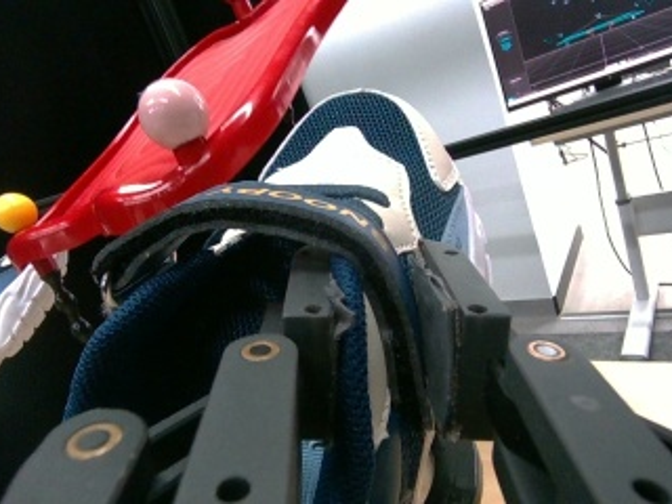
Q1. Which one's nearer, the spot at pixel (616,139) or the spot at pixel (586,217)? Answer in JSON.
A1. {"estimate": "spot at pixel (616,139)"}

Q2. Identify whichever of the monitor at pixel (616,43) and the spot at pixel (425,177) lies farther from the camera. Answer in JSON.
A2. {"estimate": "monitor at pixel (616,43)"}

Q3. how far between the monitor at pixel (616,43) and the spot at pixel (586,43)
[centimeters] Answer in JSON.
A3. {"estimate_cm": 7.9}

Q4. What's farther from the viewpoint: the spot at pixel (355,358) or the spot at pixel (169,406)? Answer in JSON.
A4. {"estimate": "spot at pixel (169,406)"}

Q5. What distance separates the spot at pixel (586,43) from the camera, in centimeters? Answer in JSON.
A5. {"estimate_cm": 137.6}

